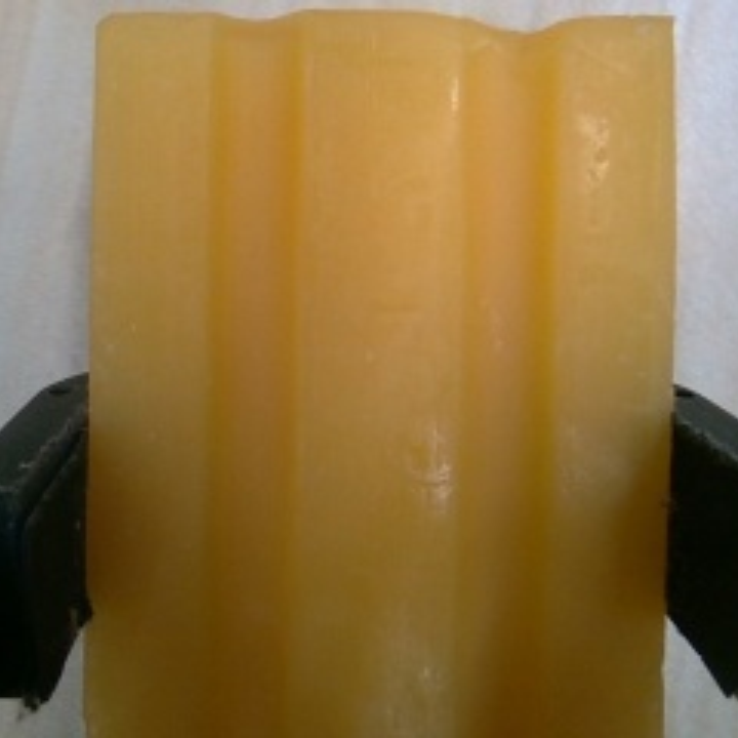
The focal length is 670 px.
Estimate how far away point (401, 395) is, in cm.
7.4
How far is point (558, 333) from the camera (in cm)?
7.6
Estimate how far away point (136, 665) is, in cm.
7.7
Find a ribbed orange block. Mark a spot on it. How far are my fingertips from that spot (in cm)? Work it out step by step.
Where the fingertips would meet: pixel (358, 413), depth ≈ 11.4 cm
Ribbed orange block: pixel (379, 345), depth ≈ 7.4 cm
Forward = object depth − fingertip depth = 7.4 − 11.4 = -4.0 cm
Right of the fingertips ≈ -0.1 cm
Down from the fingertips ≈ -1.0 cm
Straight-line distance = √(forward² + right² + down²) = √((-4.0)² + (-0.1)² + (-1.0)²) = 4.1 cm
